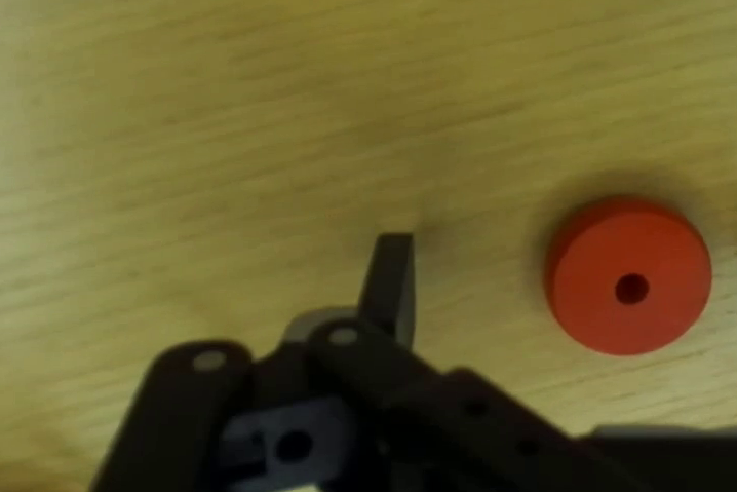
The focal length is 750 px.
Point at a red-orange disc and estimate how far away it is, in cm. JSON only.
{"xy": [630, 257], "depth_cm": 16.4}
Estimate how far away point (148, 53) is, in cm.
15.2
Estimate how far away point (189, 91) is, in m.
0.15
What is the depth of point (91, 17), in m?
0.15
